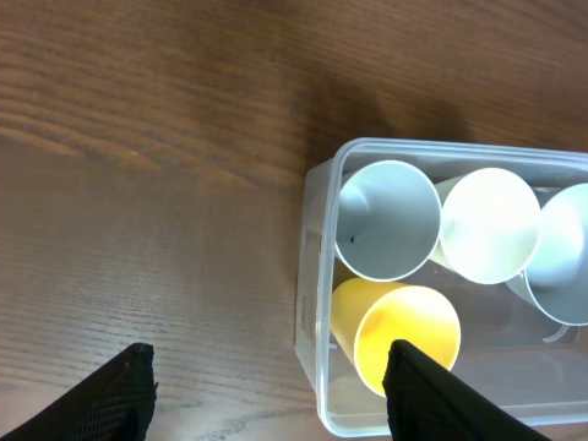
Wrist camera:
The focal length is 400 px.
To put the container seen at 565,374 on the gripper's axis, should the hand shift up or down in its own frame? Down.
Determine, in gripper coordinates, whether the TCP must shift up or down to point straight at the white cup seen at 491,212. Down.
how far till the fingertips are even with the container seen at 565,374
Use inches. About 7.9 in.
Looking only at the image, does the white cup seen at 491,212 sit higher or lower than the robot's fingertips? Higher.
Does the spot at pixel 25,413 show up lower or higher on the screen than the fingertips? Lower.
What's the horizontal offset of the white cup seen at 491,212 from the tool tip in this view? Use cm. Right 16.3 cm.
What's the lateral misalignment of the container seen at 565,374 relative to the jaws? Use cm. Right 28.8 cm.
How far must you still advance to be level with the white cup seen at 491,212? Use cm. About 18.5 cm.
